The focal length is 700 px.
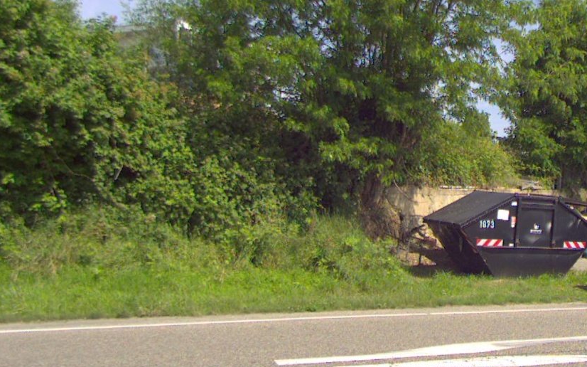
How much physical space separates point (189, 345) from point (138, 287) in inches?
171

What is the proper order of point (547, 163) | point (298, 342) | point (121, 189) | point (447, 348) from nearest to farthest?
1. point (447, 348)
2. point (298, 342)
3. point (121, 189)
4. point (547, 163)

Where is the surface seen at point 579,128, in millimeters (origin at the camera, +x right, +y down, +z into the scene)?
(11423, -2203, 26682)

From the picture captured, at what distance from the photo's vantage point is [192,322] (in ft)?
33.7

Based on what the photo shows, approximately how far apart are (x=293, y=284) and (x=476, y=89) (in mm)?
6626

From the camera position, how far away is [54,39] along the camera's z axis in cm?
1446

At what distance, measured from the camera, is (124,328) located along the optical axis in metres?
9.81

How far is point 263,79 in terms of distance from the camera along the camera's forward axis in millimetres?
17911

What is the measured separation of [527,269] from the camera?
52.8ft

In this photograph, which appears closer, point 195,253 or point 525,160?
point 195,253

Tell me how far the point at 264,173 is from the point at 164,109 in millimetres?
2457

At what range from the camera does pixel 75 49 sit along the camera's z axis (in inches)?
568

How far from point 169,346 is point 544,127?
22.6 m

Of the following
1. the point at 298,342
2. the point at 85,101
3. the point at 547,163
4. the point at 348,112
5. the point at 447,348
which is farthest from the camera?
the point at 547,163

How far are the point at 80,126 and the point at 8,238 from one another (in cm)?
236

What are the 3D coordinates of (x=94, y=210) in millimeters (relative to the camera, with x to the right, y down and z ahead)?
(-3812, 539, 14913)

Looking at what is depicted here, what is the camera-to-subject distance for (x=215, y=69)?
16.9m

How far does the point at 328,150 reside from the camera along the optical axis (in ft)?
49.9

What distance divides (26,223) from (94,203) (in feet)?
4.31

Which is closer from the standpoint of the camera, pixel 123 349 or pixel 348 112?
pixel 123 349

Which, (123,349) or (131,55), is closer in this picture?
(123,349)

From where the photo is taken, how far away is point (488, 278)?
50.0 ft

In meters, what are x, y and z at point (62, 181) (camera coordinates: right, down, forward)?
(-4.52, 0.00, 15.34)
